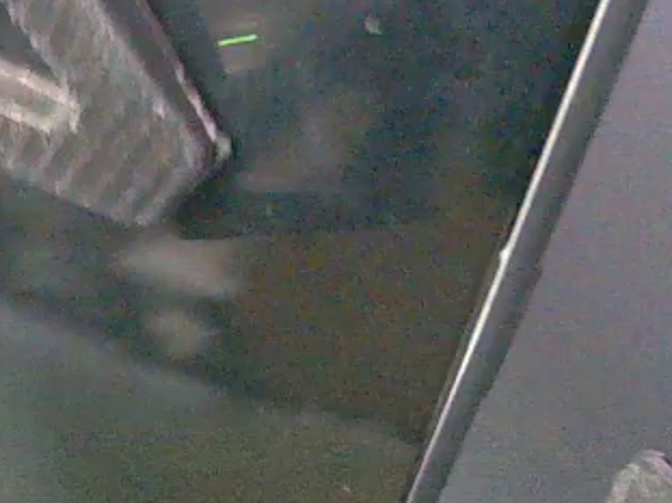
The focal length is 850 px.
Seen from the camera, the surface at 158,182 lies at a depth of 94 millimetres.
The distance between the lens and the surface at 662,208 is 375 millimetres.
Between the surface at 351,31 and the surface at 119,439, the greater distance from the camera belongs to the surface at 119,439.
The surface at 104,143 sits 92 millimetres from the camera.
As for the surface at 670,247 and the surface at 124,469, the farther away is the surface at 670,247.
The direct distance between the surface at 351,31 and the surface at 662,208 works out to 312 millimetres.
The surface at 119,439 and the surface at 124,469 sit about 7 millimetres from each other.
